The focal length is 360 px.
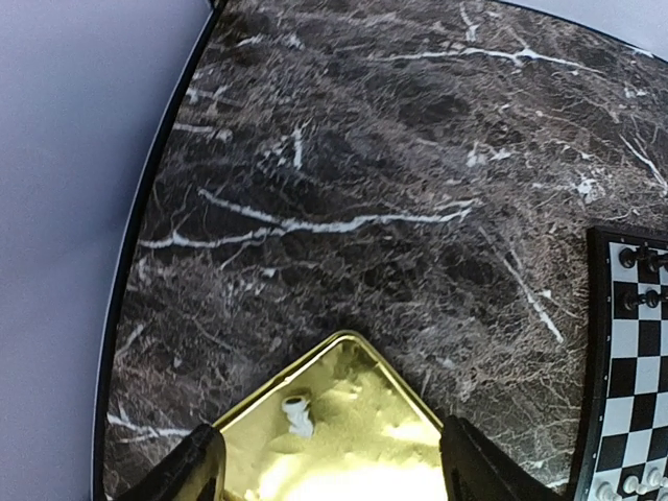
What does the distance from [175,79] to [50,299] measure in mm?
274

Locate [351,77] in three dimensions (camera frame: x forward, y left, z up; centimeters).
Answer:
(30.9, -2.4, 16.3)

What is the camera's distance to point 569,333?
238 mm

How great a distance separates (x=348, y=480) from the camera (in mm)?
228

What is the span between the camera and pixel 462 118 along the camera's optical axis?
29.0 centimetres

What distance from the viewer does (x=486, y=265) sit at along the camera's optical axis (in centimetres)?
25.8

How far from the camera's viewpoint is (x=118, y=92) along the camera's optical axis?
28.8 centimetres

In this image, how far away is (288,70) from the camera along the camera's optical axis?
1.045 feet

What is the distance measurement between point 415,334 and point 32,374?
310 millimetres

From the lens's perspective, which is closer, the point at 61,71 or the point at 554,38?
the point at 61,71

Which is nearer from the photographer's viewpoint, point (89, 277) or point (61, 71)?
point (61, 71)

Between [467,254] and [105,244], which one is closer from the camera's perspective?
[467,254]

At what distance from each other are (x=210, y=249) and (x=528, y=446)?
30.2cm

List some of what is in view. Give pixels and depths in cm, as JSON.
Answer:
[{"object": "gold tray", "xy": [355, 459], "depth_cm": 23.1}]

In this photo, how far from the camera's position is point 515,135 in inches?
11.09

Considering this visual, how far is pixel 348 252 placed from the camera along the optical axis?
27.1cm

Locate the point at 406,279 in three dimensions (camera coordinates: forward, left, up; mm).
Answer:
(262, -60, -20)

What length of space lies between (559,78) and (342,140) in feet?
0.82
